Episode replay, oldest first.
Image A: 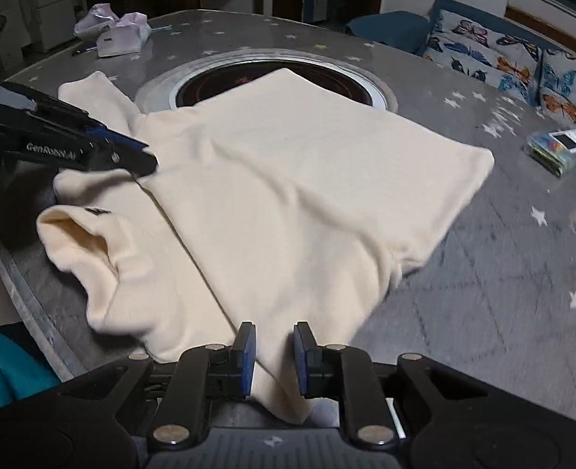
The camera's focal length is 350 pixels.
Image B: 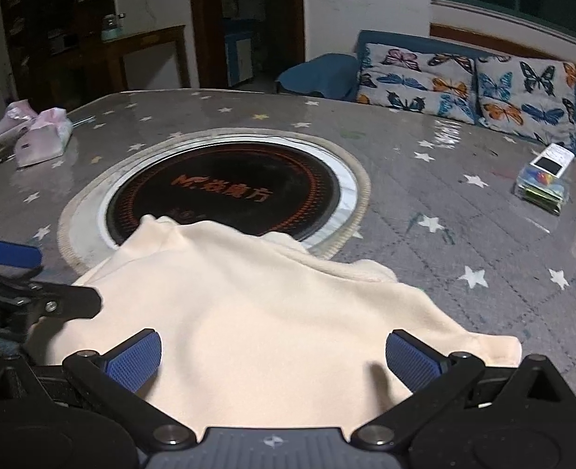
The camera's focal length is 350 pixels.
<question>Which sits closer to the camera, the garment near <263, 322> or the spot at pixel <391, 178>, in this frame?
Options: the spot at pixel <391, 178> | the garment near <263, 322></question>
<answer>the garment near <263, 322></answer>
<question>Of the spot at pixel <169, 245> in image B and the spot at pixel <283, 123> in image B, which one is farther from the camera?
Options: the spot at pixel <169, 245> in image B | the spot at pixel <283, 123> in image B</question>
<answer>the spot at pixel <283, 123> in image B</answer>
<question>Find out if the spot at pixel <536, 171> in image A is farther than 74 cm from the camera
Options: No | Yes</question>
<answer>No</answer>
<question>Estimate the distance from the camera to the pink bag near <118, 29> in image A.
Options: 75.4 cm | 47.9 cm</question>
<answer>47.9 cm</answer>
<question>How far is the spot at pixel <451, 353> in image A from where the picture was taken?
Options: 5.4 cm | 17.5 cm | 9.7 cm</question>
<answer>17.5 cm</answer>
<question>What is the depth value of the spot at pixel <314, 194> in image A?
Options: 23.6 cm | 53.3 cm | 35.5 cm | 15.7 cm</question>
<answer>23.6 cm</answer>
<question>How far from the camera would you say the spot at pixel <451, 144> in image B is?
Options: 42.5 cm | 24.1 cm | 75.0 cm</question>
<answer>42.5 cm</answer>
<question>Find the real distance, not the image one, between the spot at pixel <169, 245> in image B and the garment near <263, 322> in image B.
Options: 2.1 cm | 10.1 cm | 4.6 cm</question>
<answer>10.1 cm</answer>
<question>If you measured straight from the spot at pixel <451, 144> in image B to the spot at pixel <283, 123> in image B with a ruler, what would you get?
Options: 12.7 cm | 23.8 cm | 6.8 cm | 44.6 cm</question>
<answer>23.8 cm</answer>
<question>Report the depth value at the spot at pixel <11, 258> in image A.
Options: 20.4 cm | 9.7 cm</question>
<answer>20.4 cm</answer>
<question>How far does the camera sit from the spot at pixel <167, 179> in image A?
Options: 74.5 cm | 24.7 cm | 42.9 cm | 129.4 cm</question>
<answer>24.7 cm</answer>
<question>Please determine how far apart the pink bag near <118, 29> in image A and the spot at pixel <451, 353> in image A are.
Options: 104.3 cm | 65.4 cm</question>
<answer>65.4 cm</answer>
